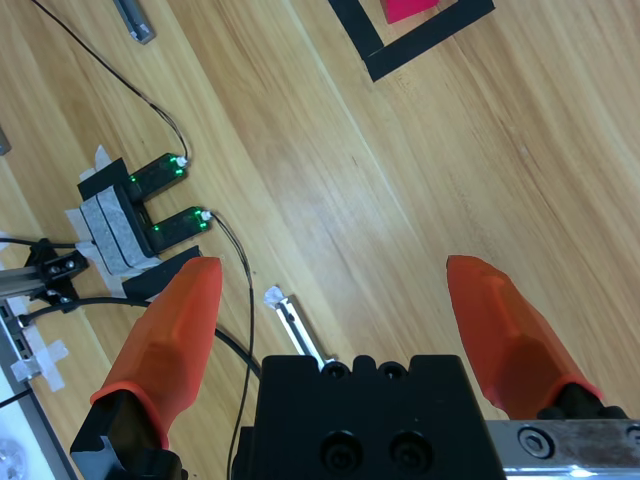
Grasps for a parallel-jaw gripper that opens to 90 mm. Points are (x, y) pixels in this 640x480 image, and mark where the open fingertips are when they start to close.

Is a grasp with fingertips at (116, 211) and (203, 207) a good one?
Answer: No

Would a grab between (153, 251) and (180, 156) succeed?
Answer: No

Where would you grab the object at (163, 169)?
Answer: [[128, 170], [173, 258]]

